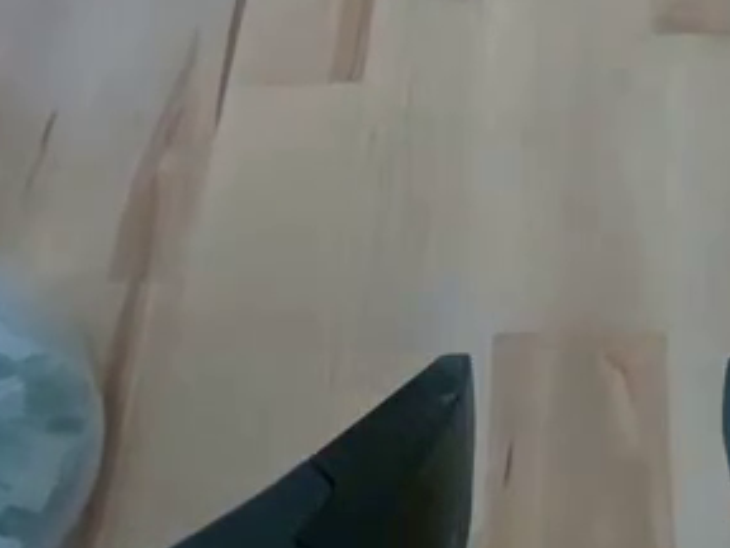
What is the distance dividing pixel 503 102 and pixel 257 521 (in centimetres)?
18.7

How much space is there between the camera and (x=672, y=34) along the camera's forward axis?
0.23 m

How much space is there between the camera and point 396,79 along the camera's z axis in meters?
0.25

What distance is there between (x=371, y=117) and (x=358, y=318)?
0.06 metres

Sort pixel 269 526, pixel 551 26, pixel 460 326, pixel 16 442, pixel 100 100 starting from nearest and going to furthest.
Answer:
pixel 269 526, pixel 16 442, pixel 460 326, pixel 551 26, pixel 100 100

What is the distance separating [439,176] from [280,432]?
0.264ft

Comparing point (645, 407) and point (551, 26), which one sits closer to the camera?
point (645, 407)

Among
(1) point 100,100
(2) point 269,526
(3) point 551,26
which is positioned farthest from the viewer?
(1) point 100,100

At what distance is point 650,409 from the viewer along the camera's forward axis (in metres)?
0.19

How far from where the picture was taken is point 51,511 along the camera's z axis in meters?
0.21

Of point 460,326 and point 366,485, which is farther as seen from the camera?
point 460,326

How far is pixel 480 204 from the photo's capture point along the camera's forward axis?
8.80 inches

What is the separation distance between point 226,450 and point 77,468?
35 millimetres

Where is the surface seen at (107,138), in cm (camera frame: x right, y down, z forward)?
(-7.6, -4.2, 26.8)

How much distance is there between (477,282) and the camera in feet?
0.70

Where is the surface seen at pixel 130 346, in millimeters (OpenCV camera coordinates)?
(-61, 19, 237)

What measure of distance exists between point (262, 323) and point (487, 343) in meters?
0.06

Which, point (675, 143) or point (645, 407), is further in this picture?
point (675, 143)

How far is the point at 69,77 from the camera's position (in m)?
0.28

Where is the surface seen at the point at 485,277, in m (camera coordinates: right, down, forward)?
(0.032, 0.001, 0.215)

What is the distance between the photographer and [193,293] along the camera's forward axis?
9.36 inches

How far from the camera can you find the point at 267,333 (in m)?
0.23
